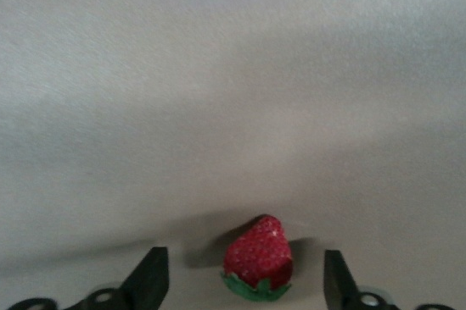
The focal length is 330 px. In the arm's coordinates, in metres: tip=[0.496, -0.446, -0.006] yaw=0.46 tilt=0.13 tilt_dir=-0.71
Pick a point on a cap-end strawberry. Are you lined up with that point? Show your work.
Cap-end strawberry: at (262, 293)
Going straight down, the gripper lands at: (246, 273)
Offset right in the picture: about 0.007 m
Offset up in the picture: about 0.003 m
Picture right, in the arm's axes = (cos(yaw), sin(yaw)) = (cos(0.46), sin(0.46)) = (0.896, 0.444)
Picture up, in the arm's axes = (-sin(yaw), cos(yaw)) = (-0.444, 0.896)
Move = offset right * picture right + offset up * picture up = 0.007 * (0.896, 0.444) + 0.003 * (-0.444, 0.896) = (0.005, 0.006) m
Target = tip + move = (0.496, -0.446) + (0.005, 0.006) = (0.501, -0.440) m
Length of the move = sqrt(0.005^2 + 0.006^2) = 0.008 m
Lined up (within 0.02 m)? 0.008 < 0.02, so yes
